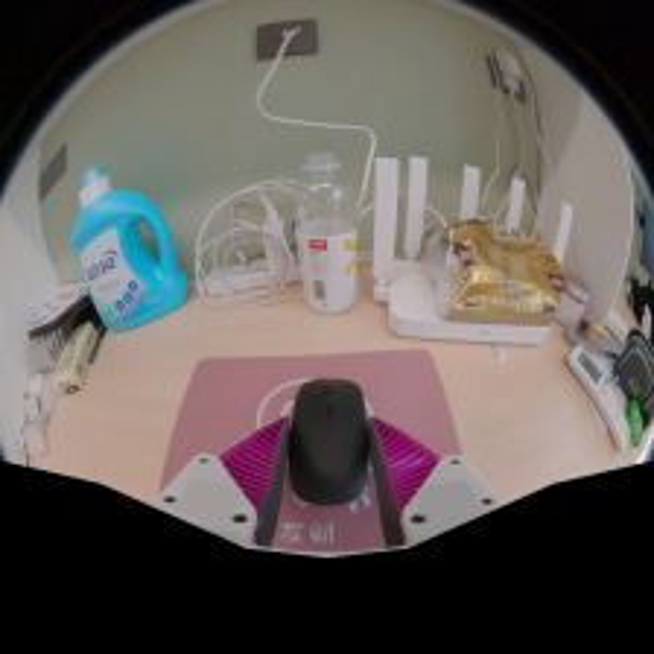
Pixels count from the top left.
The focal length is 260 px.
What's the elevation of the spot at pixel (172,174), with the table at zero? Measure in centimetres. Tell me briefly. Its height is 19.9 centimeters.
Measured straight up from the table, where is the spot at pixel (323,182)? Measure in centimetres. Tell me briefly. Its height is 15.8 centimeters.
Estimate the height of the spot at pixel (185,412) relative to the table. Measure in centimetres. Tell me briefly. Its height is 0.0 centimeters.
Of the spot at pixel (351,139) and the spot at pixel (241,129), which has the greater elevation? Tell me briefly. It's the spot at pixel (241,129).
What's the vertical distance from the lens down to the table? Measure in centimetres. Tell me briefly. The camera is at 20.2 centimeters.
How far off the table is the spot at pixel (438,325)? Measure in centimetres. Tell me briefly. It's 2.5 centimeters up.
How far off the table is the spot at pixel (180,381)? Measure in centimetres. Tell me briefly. Its height is 0.0 centimeters.
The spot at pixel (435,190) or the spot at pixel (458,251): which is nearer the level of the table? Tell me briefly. The spot at pixel (458,251) is lower.
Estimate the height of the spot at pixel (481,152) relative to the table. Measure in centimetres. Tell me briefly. Its height is 21.0 centimeters.
